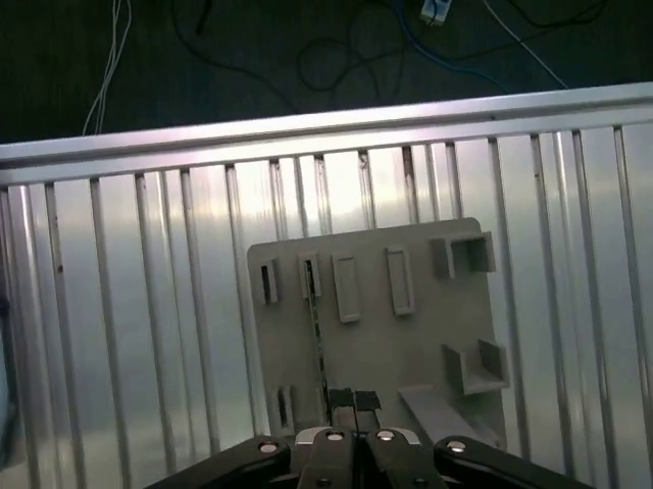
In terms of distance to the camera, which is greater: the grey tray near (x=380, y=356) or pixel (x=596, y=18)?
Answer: Pixel (x=596, y=18) is more distant.
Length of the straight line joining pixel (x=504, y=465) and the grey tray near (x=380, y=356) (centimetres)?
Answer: I get 25.0 cm.
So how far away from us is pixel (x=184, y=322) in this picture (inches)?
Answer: Roughly 14.0 in.
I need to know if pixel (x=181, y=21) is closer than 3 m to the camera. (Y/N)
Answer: Y.
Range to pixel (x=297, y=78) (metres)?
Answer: Roughly 1.157 m.
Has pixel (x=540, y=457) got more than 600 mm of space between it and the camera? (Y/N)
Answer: N.
